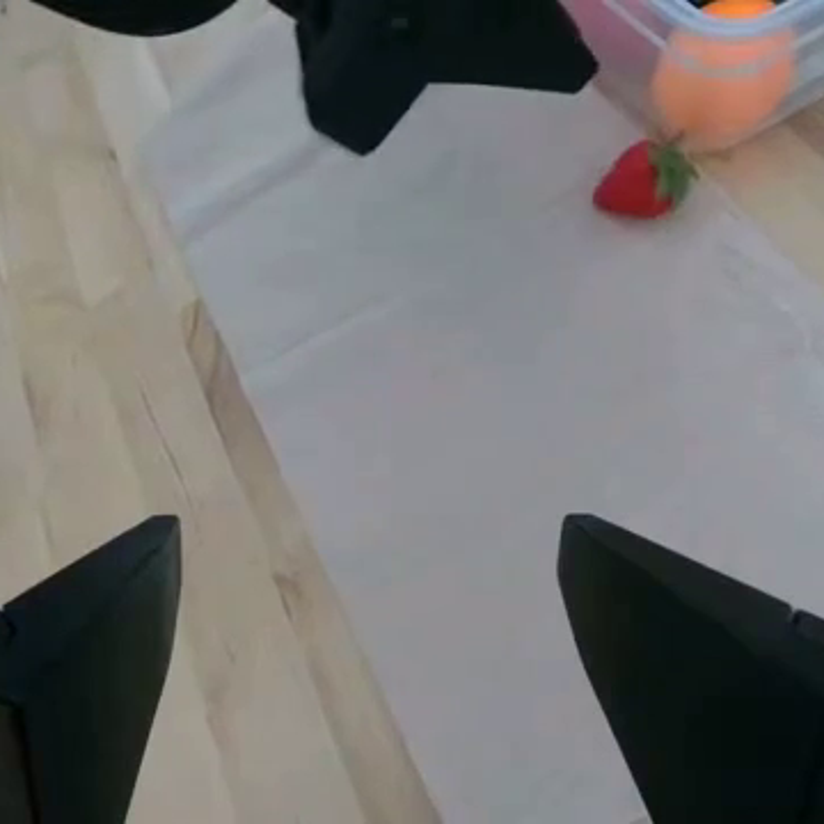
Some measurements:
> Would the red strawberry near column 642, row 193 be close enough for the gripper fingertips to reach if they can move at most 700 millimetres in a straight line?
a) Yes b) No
a
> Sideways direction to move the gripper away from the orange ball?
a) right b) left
b
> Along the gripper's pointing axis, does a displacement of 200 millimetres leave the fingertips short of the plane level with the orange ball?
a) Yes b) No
a
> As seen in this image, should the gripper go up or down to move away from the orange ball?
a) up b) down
b
